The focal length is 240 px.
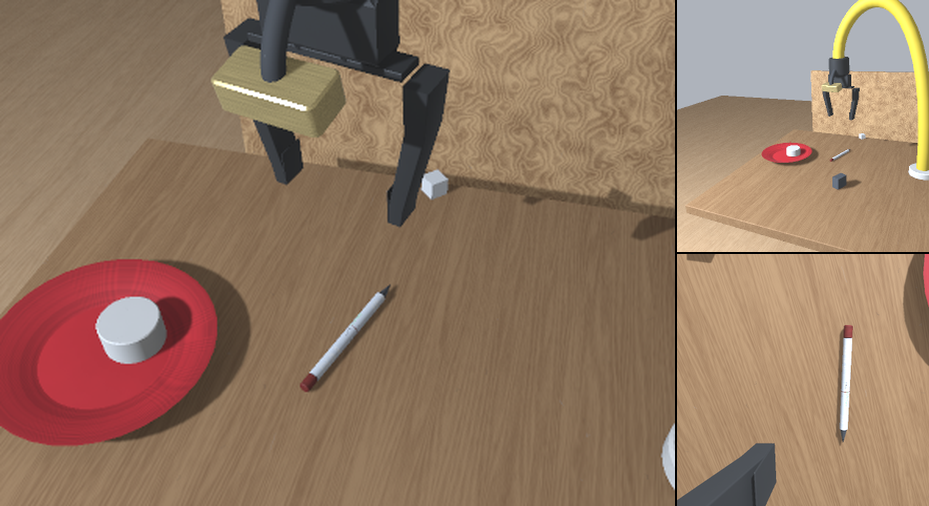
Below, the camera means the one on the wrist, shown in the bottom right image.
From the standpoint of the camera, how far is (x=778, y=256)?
0.263 meters

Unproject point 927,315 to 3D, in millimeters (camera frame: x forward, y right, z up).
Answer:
(249, 138, 72)

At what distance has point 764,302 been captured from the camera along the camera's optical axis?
27.6 centimetres

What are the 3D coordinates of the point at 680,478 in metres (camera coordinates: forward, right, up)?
(0.340, -0.161, -0.131)

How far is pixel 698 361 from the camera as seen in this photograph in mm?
302

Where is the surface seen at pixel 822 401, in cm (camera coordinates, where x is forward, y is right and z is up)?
(28.8, 2.5, -2.6)

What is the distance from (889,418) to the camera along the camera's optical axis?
27.8 cm

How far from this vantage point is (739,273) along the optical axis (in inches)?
10.78

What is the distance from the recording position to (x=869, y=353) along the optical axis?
26.7 centimetres

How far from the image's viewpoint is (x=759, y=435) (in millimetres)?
309

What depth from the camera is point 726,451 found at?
1.054ft

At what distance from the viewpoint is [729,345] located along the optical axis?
0.292 metres

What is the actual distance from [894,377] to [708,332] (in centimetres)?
22.2
